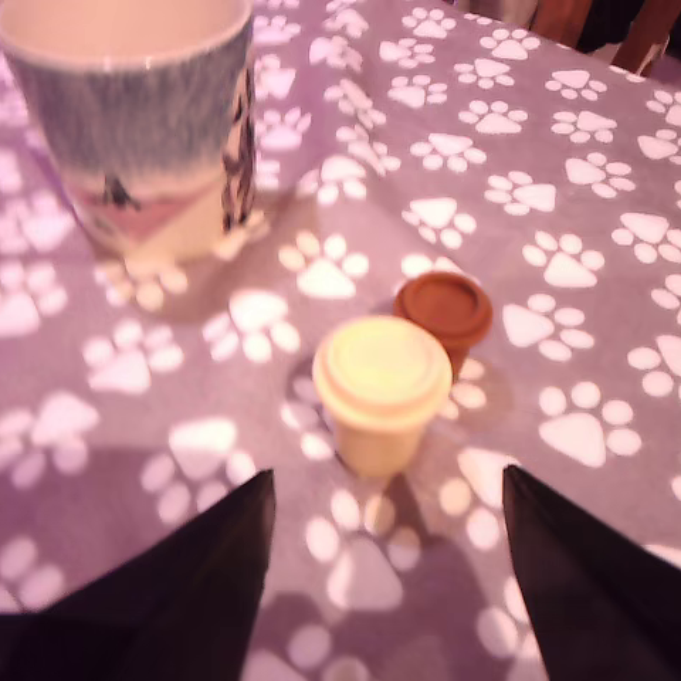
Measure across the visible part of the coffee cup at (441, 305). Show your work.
Real size ≈ 2.8 cm
Edge pixels: (416, 278), (476, 343)
Size in pixels = sqrt((476 - 416)^2 + (343 - 278)^2) = 88 px
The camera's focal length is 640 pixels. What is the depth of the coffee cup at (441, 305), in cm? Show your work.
Distance = focal length * real size / size in pixels = 640 * 2.8 / 88 = 20.4 cm
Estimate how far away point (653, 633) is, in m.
0.071
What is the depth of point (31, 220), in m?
0.259
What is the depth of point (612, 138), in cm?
31.6
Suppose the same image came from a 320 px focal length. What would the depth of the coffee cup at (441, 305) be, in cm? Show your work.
Distance = focal length * real size / size in pixels = 320 * 2.8 / 88 = 10.2 cm
